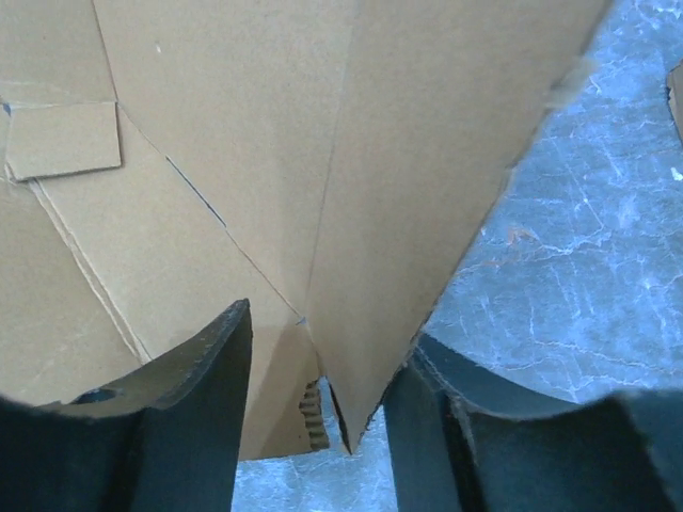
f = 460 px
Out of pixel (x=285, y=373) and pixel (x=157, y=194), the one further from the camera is pixel (x=157, y=194).
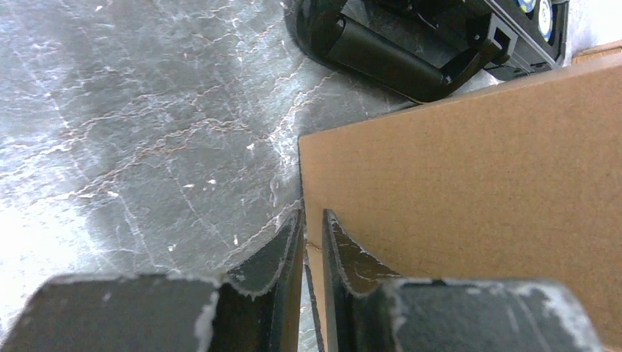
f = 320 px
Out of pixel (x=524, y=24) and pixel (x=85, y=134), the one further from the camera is pixel (x=524, y=24).
